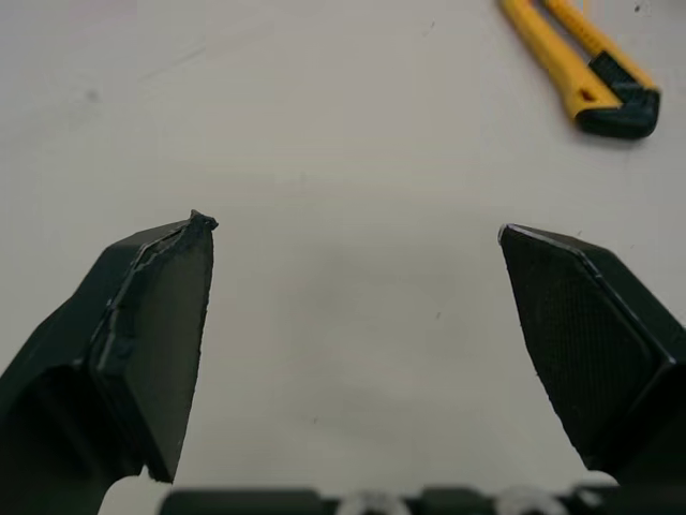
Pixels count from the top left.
### What's the camera depth reading for the utility knife at pixel (583, 65)?
232 mm

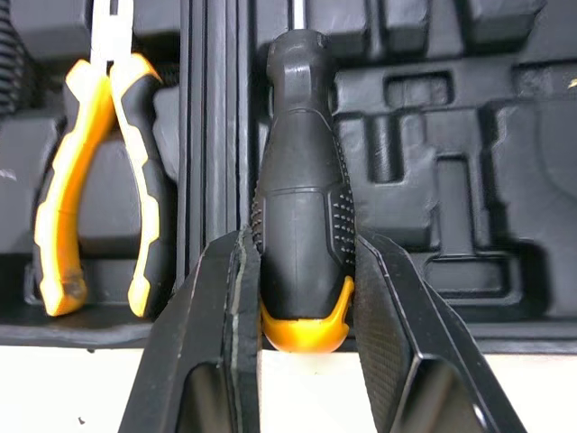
### What's the camera depth reading for the screwdriver at pixel (302, 135)?
95 mm

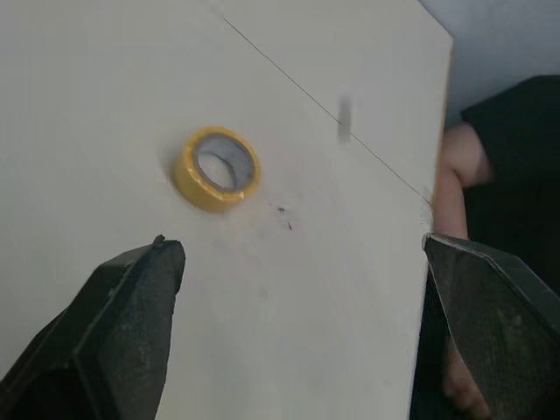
### What's the camera depth reading for the yellow tape roll at pixel (217, 169)?
195 mm

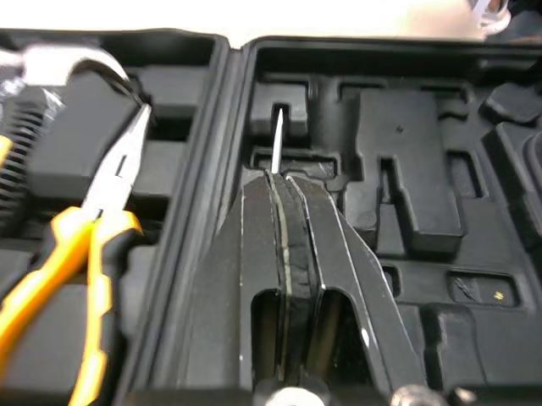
### What's the camera depth reading for the spot at (336, 212)?
71 mm

